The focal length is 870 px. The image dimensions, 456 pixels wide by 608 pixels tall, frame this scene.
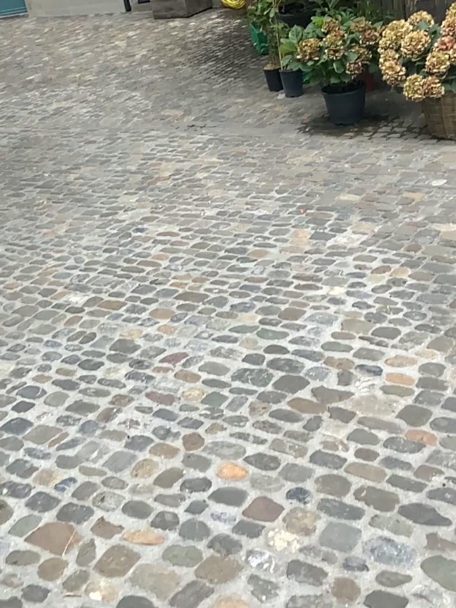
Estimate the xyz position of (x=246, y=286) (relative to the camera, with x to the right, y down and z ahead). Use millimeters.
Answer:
(76, -74, 3652)

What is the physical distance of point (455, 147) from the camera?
15.9 ft

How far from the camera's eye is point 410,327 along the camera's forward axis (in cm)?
315

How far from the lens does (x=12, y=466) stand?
277cm

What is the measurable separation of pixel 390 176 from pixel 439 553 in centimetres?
274

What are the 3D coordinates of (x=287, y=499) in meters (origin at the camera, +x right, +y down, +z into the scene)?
(0.16, 0.52, 2.42)

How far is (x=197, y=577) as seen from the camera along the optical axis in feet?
7.27

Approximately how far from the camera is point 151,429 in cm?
282

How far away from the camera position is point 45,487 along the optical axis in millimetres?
2646

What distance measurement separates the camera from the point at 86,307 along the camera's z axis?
3.74 metres

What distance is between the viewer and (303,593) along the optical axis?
2.11 m

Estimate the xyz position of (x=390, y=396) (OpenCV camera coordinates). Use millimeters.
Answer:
(503, 287, 2774)

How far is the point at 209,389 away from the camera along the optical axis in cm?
298
